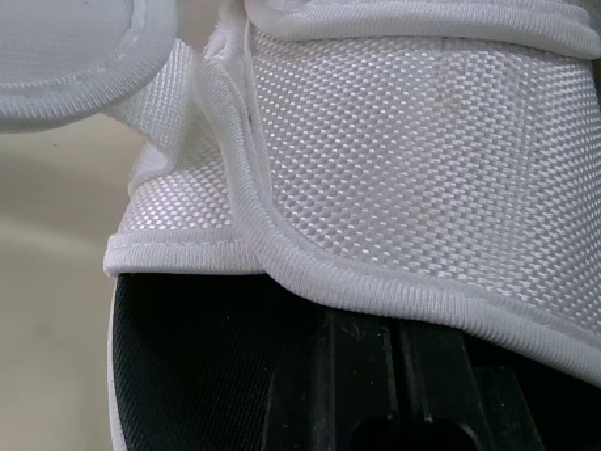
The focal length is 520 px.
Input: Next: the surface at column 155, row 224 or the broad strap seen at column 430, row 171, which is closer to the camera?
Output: The broad strap seen at column 430, row 171.
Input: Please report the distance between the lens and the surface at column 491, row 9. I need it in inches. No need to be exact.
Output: Somewhere near 4in.
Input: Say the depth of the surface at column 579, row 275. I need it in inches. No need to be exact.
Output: That's 3in.
